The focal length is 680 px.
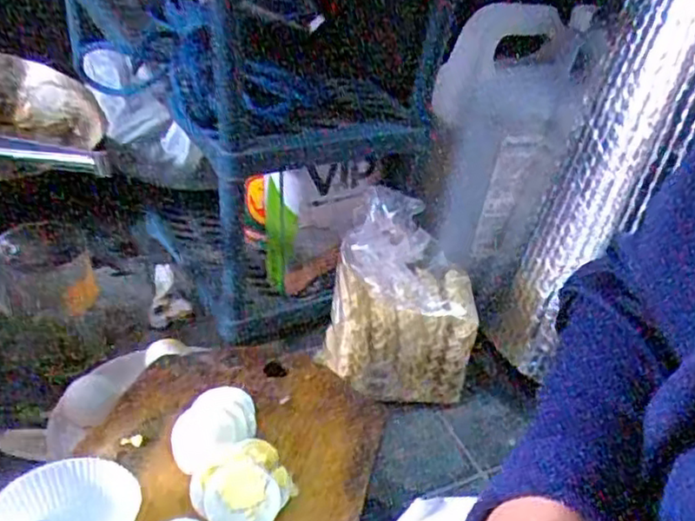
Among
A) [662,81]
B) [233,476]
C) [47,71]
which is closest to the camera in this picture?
[233,476]

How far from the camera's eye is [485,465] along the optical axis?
60.2 cm

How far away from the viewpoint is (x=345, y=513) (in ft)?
1.29

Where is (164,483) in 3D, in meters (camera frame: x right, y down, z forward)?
(-0.109, 0.133, 0.405)

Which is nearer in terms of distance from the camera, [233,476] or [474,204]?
[233,476]

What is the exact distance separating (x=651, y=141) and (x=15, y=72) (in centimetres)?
75.9

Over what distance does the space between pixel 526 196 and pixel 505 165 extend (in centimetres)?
5.2

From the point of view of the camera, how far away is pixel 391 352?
60.8 cm

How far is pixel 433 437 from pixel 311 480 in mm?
238

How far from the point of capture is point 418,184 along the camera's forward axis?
2.166ft

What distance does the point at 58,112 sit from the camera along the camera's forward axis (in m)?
0.86

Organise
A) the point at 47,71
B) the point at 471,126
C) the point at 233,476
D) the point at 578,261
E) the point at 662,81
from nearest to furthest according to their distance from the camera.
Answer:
the point at 233,476 → the point at 662,81 → the point at 578,261 → the point at 471,126 → the point at 47,71

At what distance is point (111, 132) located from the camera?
771 mm

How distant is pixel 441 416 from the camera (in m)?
0.65

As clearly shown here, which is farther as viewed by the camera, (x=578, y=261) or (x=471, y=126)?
(x=471, y=126)

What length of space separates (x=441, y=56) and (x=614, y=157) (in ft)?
0.64

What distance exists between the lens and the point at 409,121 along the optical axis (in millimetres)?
651

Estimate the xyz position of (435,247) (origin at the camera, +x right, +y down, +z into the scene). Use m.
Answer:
(0.082, -0.012, 0.623)

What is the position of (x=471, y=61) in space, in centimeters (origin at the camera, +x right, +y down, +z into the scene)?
(11.6, -18.5, 63.5)

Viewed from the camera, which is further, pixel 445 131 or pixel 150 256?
pixel 150 256

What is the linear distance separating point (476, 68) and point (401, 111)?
0.262 ft

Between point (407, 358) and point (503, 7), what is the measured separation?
1.071 ft

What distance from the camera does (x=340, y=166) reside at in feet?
2.10
